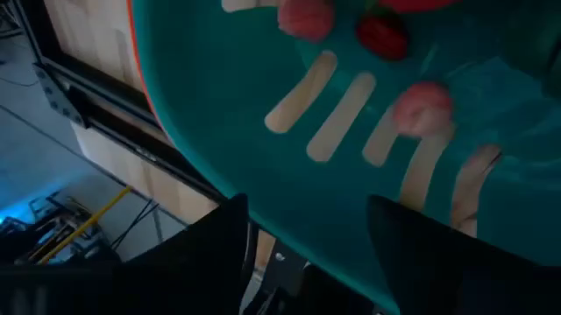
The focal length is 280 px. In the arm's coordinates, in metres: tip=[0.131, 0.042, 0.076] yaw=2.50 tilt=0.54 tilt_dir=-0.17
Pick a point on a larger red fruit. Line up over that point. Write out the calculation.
Larger red fruit: at (382, 35)
Spot straight below the gripper: (352, 142)
Gap right in the picture ~ 0.003 m
Gap up in the picture ~ 0.051 m
Picture right, in the arm's axes = (cos(yaw), sin(yaw)) = (cos(2.50), sin(2.50)) = (-0.801, 0.598)
Picture up, in the arm's axes = (-sin(yaw), cos(yaw)) = (-0.598, -0.801)
Move = gap right * picture right + gap up * picture up = 0.003 * (-0.801, 0.598) + 0.051 * (-0.598, -0.801) = (-0.033, -0.039) m
New position = tip + move = (0.131, 0.042) + (-0.033, -0.039) = (0.098, 0.003) m
Distance to move = sqrt((-0.033)**2 + (-0.039)**2) = 0.051 m
Lined up already (within 0.02 m)? 0.051 >= 0.02, so no
